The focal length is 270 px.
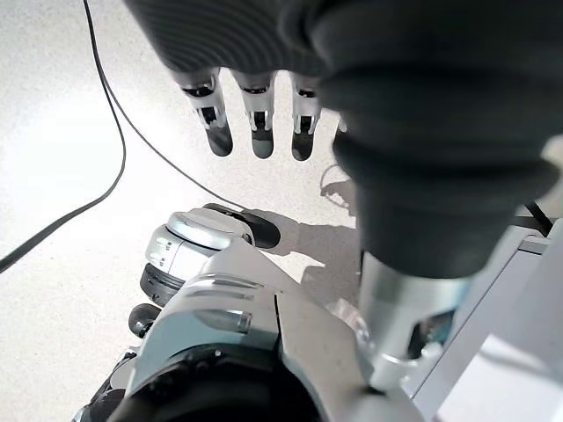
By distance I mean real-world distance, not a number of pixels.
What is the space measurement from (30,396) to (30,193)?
1.529ft

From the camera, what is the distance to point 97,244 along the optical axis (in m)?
0.624

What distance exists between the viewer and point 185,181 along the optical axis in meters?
0.645

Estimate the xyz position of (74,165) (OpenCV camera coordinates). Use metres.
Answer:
(-0.442, -0.146, 0.598)

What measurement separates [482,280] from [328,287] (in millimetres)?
354

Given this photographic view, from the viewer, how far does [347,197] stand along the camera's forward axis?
73.9 centimetres

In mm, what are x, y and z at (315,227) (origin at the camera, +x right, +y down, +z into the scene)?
(105, -14, 731)

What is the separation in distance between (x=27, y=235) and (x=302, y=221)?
62.7 centimetres

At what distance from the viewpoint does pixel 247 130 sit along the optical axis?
2.210 feet

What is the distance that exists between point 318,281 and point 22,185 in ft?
2.359

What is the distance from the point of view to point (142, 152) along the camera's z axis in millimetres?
617

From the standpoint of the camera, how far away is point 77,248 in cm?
61.8

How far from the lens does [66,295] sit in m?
0.624

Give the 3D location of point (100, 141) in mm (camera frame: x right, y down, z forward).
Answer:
(-386, -200, 599)

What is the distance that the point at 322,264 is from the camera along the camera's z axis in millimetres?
745

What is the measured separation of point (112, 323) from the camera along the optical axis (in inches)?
25.44

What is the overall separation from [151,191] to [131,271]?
0.641 ft

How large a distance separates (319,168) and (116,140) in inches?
18.99
